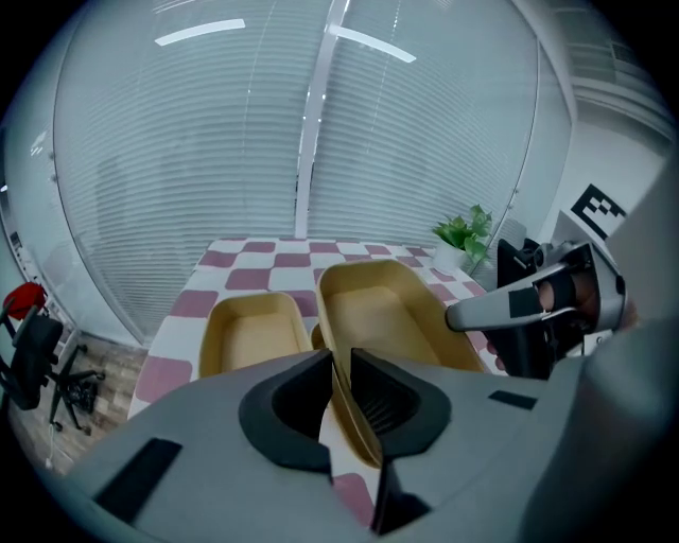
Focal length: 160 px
Question: Give a pixel on the held container, and its distance along the optical axis in m.
Answer: x=387, y=312, 0.162 m

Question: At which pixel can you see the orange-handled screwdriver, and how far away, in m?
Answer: not found

